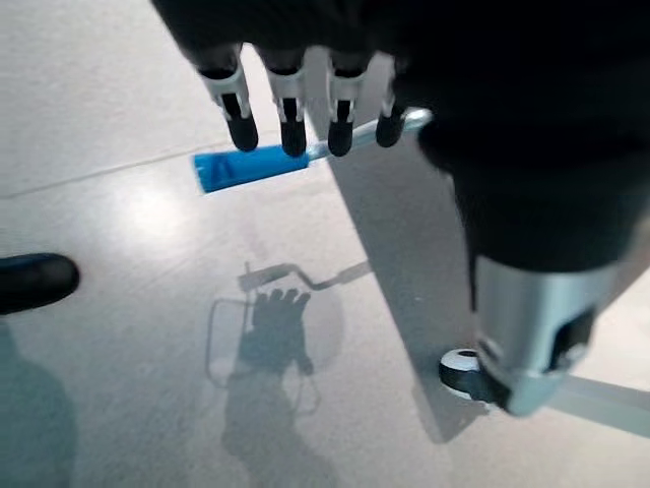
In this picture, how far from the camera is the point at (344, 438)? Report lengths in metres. 0.502
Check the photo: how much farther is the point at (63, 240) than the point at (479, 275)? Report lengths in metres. 0.321
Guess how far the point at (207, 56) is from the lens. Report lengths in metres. 0.089
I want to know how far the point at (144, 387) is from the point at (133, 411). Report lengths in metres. 0.031
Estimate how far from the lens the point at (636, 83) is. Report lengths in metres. 0.050
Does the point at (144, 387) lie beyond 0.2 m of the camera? Yes.
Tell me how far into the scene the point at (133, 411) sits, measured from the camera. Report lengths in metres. 0.427
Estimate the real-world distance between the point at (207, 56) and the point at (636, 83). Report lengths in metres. 0.096
